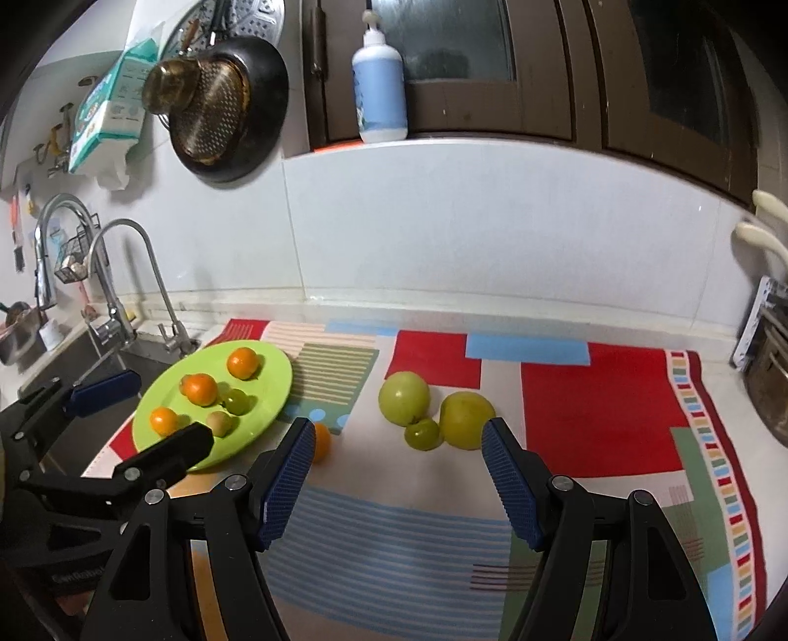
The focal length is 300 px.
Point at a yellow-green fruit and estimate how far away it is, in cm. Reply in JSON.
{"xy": [466, 412], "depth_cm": 22.9}
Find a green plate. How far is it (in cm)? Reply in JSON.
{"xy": [269, 388], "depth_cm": 31.2}
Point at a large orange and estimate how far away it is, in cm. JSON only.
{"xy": [201, 390], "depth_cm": 28.1}
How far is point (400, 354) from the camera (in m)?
0.361
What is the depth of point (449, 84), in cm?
28.1
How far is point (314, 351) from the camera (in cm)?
38.2
